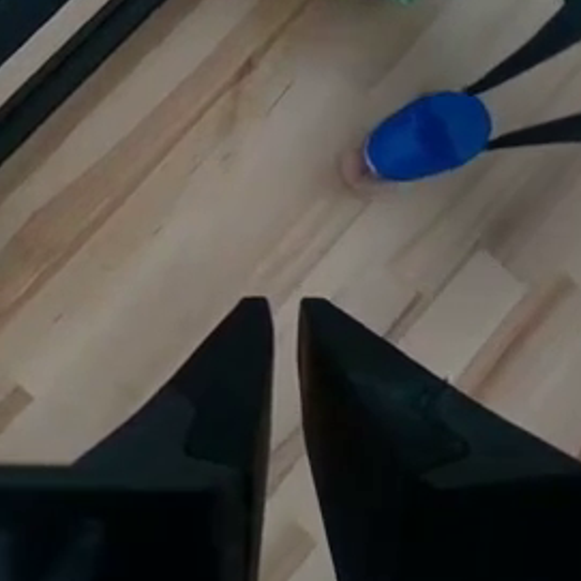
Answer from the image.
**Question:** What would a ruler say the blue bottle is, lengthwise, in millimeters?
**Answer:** 69 mm

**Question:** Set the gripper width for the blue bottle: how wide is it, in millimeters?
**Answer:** 40 mm

